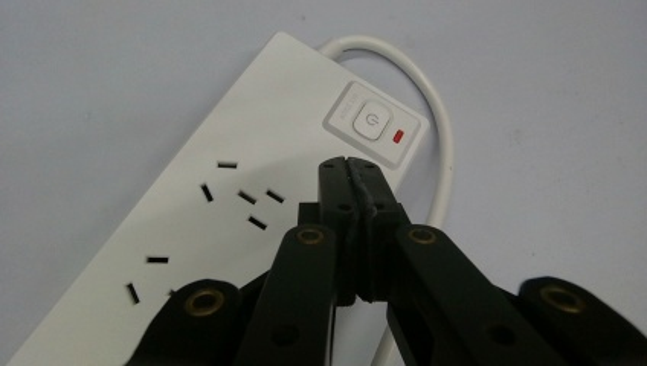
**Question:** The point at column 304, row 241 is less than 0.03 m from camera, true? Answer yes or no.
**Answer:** no

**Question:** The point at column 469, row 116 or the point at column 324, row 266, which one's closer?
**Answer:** the point at column 324, row 266

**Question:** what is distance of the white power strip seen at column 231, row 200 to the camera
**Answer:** 0.131 m

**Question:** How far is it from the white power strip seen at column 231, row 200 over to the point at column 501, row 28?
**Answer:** 0.197 m

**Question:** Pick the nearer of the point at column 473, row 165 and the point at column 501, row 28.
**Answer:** the point at column 473, row 165

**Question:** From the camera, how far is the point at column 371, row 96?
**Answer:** 0.150 m

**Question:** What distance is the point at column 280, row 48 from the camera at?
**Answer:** 0.153 m

